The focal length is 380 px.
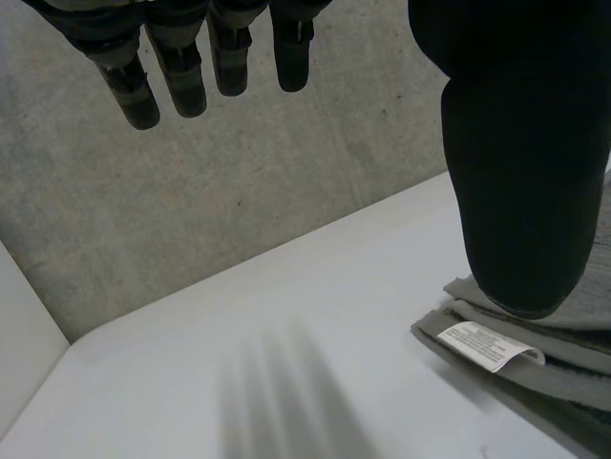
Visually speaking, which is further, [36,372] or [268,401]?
[36,372]

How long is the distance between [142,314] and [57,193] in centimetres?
23.4

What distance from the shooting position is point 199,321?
50.9 centimetres

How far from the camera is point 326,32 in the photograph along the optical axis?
63.6 cm

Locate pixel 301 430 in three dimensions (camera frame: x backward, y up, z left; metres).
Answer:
(-0.272, -0.144, 0.004)

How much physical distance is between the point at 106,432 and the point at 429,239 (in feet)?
1.40

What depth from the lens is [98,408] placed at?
0.40 meters

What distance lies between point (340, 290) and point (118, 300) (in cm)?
41.4

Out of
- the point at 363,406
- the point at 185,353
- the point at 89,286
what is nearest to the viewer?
the point at 363,406

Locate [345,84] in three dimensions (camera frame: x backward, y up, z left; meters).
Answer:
(-0.662, 0.262, -0.068)

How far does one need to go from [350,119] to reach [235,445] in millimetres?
554

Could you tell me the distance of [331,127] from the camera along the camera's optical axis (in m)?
0.67

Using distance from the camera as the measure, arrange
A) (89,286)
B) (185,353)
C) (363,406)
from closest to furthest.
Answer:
1. (363,406)
2. (185,353)
3. (89,286)

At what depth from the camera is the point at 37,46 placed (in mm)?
546

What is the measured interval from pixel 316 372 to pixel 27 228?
1.763 ft

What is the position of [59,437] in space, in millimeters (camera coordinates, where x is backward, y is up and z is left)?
(-376, -207, 250)

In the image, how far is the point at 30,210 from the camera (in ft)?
1.92

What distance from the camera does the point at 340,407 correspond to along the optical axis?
0.915 ft

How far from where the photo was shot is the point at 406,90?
27.20 inches

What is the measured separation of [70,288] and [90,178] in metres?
0.19

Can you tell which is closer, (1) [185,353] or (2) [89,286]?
(1) [185,353]

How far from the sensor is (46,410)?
44.0 centimetres
